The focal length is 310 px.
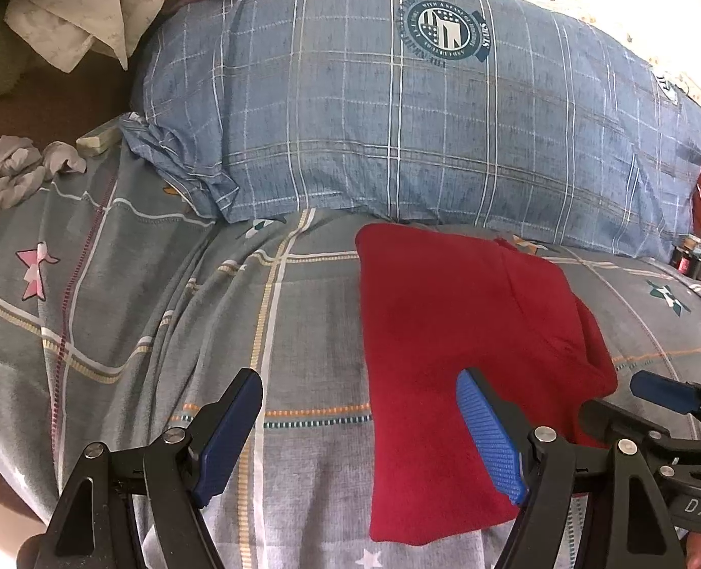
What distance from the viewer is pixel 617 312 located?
0.258m

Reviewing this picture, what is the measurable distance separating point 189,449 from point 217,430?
1.0cm

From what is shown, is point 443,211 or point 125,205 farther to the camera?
point 443,211

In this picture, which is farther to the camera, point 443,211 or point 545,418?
point 443,211

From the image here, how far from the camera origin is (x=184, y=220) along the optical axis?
38.1 cm

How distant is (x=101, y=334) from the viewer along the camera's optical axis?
0.224 m

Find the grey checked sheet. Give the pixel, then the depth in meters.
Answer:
[151,296], 0.279 meters

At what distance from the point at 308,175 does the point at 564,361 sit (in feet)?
1.472

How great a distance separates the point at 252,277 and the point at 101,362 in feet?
0.600

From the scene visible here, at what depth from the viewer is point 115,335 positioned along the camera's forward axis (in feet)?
0.763

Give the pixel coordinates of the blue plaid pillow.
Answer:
[405,119]

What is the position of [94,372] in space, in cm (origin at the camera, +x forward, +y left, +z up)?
(20.6, 23.2, -8.0)

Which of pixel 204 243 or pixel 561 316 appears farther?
pixel 204 243

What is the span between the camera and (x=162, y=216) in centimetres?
35.7

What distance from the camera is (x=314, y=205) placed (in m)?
0.462

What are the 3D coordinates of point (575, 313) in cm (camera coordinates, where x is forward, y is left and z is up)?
(23.8, -20.9, -2.8)

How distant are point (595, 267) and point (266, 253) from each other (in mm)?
434

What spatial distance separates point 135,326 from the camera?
0.830ft

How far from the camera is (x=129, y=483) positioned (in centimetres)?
5.6
